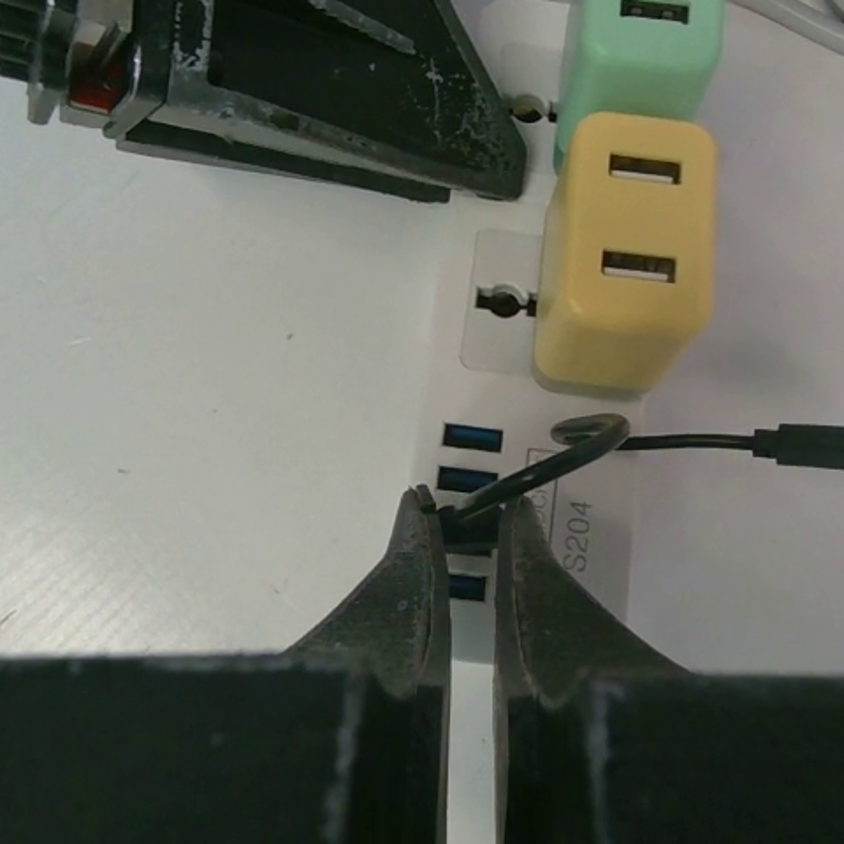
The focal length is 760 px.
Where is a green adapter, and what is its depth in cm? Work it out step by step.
Location: (640, 57)
Edges: (563, 86), (707, 86)
Apparent size = 707 - 563 = 144 px
True size ≈ 2.7 cm
Depth = focal length * true size / apparent size = 760 * 2.7 / 144 = 14.2 cm
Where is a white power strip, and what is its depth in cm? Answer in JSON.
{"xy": [486, 394], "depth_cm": 16.8}
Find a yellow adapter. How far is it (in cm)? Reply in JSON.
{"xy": [630, 215], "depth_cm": 12.6}
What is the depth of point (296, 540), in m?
0.18
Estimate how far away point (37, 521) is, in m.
0.18
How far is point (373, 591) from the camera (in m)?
0.10
